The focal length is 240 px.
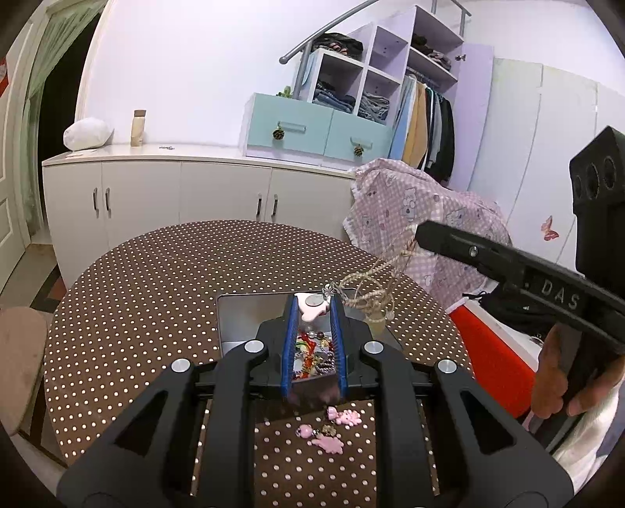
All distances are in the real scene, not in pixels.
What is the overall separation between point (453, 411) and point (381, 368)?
2.8 centimetres

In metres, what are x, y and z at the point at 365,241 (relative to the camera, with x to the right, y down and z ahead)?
(0.246, -0.002, 1.151)

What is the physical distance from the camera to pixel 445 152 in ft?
3.999

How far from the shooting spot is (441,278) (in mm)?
913

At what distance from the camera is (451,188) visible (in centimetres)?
133.2

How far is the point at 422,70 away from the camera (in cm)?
116.5

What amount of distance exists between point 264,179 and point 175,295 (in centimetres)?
76.7

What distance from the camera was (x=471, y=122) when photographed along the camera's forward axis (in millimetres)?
1136

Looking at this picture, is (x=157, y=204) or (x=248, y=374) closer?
(x=248, y=374)

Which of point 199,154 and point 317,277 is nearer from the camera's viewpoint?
point 317,277

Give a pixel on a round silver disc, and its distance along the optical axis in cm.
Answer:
(314, 299), 12.7 cm

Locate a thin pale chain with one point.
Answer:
(371, 289)

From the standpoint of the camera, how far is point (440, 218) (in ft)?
2.508

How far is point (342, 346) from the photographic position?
80 millimetres

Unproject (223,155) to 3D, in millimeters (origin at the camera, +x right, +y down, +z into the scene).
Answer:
(-371, -354, 899)

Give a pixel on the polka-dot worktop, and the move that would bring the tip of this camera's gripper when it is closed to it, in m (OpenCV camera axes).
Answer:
[137, 297], offset (-0.213, 0.032, 0.098)

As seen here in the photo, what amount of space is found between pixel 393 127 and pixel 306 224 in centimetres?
70.4

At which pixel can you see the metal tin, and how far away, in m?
[242, 313], 0.206 m

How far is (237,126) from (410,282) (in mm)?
1221

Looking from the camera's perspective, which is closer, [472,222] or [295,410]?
[295,410]

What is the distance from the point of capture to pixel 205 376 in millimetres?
64
